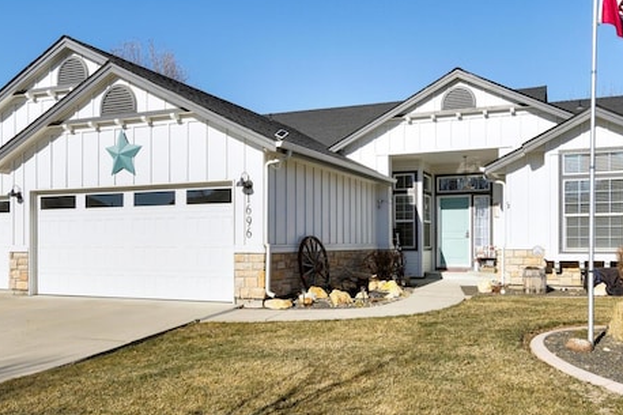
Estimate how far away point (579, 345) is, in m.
5.898
